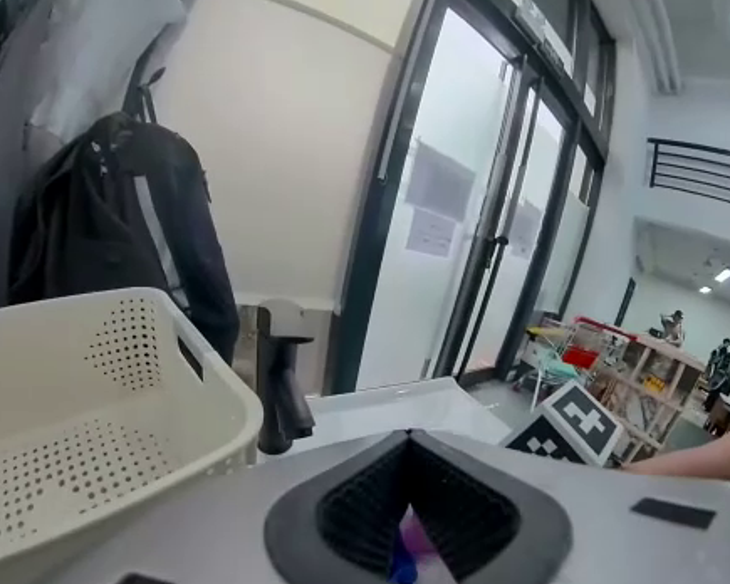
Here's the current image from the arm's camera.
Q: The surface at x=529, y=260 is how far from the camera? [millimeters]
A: ~1790 millimeters
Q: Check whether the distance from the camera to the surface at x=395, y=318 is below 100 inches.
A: yes
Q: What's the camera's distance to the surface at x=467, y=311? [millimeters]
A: ~1557 millimeters
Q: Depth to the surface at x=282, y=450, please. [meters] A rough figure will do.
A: ~0.27 meters
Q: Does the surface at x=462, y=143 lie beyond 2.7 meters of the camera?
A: no
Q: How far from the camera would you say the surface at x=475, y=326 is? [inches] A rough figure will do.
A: ~63 inches
